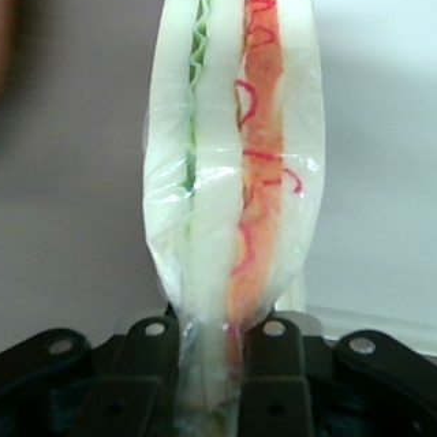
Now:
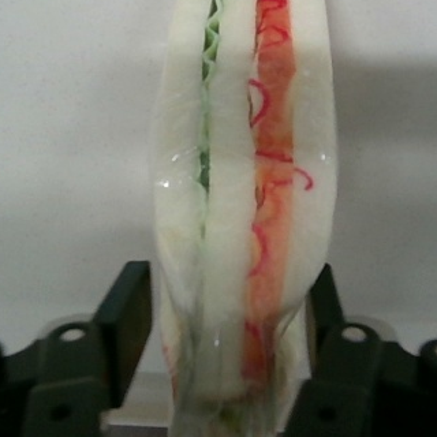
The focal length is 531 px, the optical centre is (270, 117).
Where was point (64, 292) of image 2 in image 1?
[321, 258]
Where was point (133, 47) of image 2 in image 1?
[403, 124]
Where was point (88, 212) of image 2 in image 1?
[349, 213]
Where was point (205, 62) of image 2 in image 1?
moved
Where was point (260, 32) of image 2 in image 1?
moved
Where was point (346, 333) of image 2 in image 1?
on the gripper
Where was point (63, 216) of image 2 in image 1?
[334, 213]
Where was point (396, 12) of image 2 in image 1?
out of view
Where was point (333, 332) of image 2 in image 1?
on the gripper
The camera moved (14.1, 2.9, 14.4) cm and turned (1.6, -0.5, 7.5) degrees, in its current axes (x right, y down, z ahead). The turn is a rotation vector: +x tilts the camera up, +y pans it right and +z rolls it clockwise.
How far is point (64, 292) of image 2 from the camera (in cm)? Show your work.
Same point in image 1: (321, 258)
Lens distortion: small
With the camera's turn undone = (321, 258) rotated by (-1.6, 0.5, -7.5) degrees = (345, 266)
Disparity in x = 345 - 64 = 281 px
Pixels from centre = 345 - 270 = 75 px
Depth = (focal length * move right - pixels from centre * move ahead) / disparity = (531 * 14.1 - 75 * 14.4) / 281 = (7487.1 - 1080) / 281 = 6407.1 / 281 = 22.8 cm
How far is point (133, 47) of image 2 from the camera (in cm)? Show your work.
Same point in image 1: (403, 124)
Lens distortion: small
With the camera's turn undone = (403, 124) rotated by (-1.6, 0.5, -7.5) degrees = (409, 121)
Disparity in x = 409 - 133 = 276 px
Pixels from centre = 409 - 270 = 139 px
Depth = (focal length * move right - pixels from centre * move ahead) / disparity = (531 * 14.1 - 139 * 14.4) / 276 = (7487.1 - 2001.6) / 276 = 5485.5 / 276 = 19.9 cm
